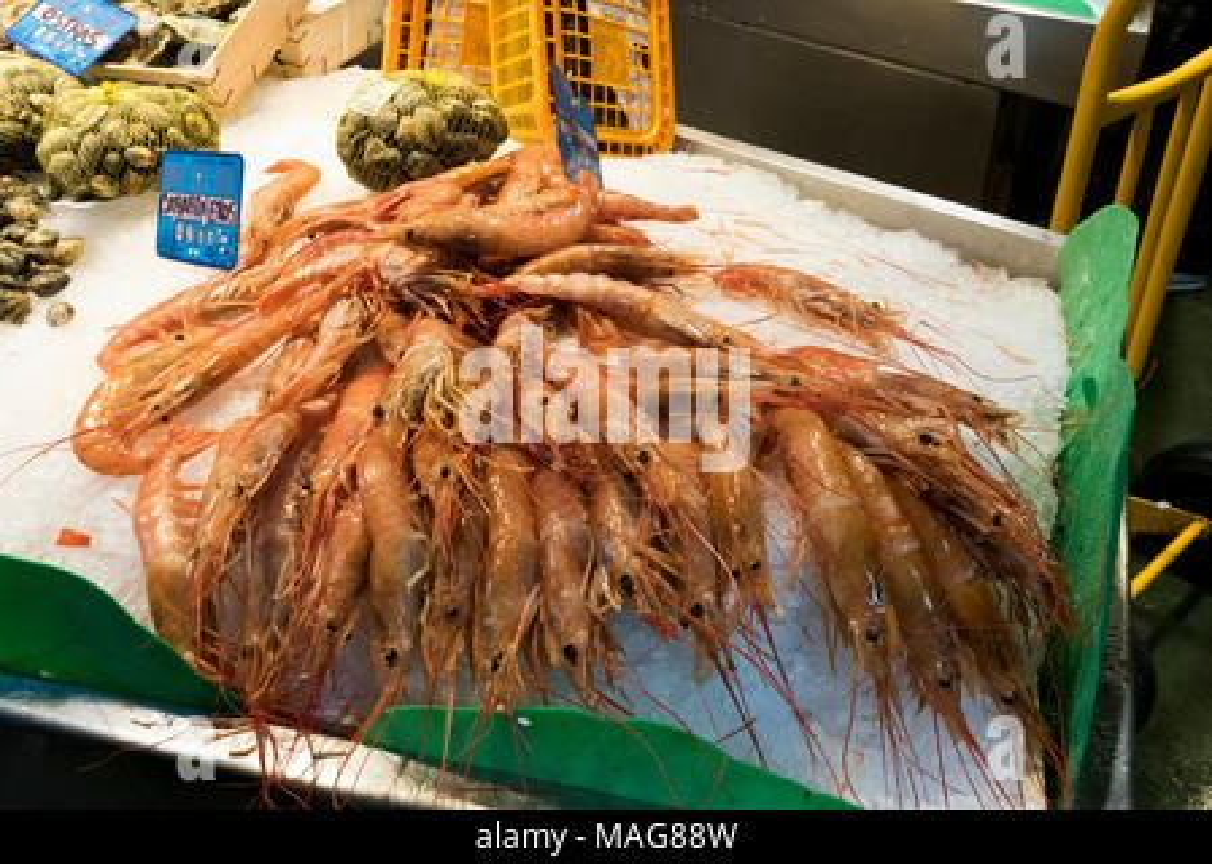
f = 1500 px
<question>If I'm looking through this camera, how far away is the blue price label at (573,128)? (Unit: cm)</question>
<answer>124.5 cm</answer>
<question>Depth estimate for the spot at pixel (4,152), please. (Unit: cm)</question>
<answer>143.0 cm</answer>
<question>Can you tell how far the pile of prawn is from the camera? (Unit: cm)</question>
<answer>102.3 cm</answer>
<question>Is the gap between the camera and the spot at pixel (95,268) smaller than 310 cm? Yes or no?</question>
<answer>yes</answer>
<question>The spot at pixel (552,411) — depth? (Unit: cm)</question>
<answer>104.4 cm</answer>
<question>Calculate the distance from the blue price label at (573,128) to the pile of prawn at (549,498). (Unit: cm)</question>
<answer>37.1 cm</answer>
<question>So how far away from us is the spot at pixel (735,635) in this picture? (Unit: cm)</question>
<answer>100.1 cm</answer>
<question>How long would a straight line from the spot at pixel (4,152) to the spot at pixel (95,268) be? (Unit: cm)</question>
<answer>20.3 cm</answer>
